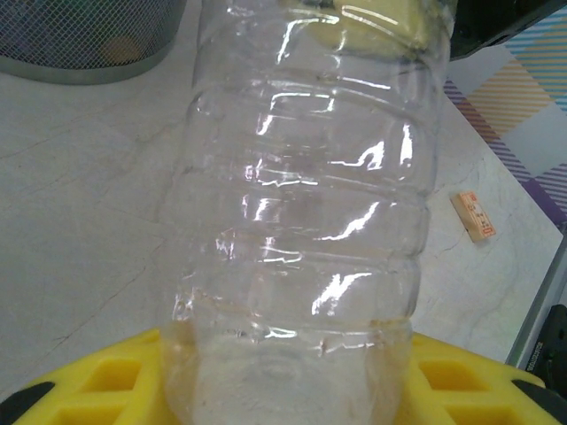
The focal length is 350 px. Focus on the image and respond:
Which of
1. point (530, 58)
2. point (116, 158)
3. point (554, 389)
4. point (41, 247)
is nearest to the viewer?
point (41, 247)

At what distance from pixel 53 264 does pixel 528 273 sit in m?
0.501

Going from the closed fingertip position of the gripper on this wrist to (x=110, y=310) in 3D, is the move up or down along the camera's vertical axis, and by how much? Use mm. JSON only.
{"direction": "down", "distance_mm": 27}

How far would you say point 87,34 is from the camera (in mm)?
242

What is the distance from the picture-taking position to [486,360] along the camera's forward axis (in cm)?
6.9

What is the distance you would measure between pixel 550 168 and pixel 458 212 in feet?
0.865

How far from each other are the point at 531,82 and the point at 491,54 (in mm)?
74

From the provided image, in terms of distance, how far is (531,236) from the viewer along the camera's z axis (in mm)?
466

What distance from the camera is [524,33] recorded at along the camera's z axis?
0.501 m

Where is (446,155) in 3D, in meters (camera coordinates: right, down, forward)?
(0.225, -0.078, 0.461)

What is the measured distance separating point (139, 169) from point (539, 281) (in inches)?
18.81

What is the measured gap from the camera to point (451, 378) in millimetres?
71

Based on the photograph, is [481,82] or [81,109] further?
[481,82]

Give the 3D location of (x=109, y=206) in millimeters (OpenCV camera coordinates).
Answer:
(-121, -5, 247)

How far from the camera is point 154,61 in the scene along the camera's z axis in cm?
31.2

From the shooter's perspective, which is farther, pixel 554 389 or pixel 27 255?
pixel 554 389

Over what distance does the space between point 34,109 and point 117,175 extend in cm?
7.7

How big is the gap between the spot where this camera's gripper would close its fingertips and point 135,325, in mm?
164

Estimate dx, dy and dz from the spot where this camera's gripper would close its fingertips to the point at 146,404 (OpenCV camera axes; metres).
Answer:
(-0.023, -0.003, -0.034)

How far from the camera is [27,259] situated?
21.3 centimetres

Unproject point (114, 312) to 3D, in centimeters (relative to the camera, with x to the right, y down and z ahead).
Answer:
(-10.5, 6.4, 22.1)

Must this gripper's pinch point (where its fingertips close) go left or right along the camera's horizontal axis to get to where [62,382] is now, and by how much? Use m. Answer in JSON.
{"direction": "left", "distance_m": 0.040}

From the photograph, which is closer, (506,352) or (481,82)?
(506,352)

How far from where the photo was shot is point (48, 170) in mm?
240

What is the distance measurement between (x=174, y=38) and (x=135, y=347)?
319 millimetres

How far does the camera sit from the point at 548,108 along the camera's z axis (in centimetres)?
51.9

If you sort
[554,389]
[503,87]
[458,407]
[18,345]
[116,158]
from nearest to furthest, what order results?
[458,407]
[18,345]
[116,158]
[554,389]
[503,87]
